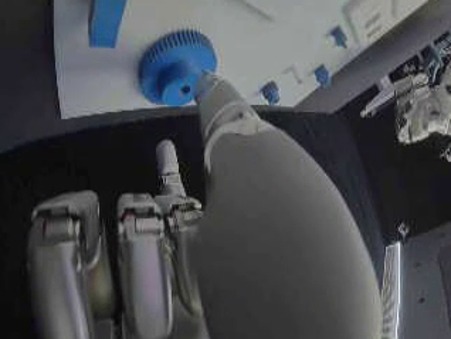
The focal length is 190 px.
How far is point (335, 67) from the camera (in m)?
0.270
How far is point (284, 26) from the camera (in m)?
0.144
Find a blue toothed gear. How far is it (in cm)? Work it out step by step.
Pixel: (170, 70)
Opposite edges: (149, 100), (201, 34)
Apparent span = sqrt((201 - 149)**2 + (100 - 34)**2) = 84 px
Physical span ~ 5.6 cm
Distance from the camera = focal length * physical span / apparent span = 190 * 5.6 / 84 = 12.7 cm
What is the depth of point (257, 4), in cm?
10.5
